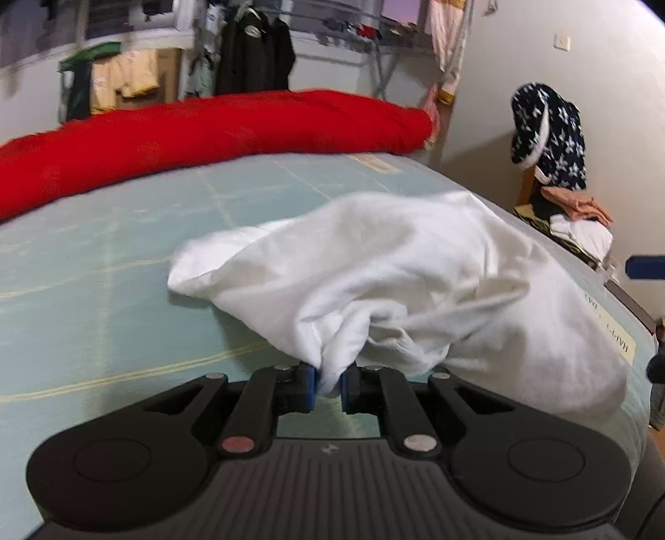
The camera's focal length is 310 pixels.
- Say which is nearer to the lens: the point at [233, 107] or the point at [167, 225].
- the point at [167, 225]
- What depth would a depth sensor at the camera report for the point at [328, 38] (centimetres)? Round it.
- 213 cm
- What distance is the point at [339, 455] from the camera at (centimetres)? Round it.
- 6 cm
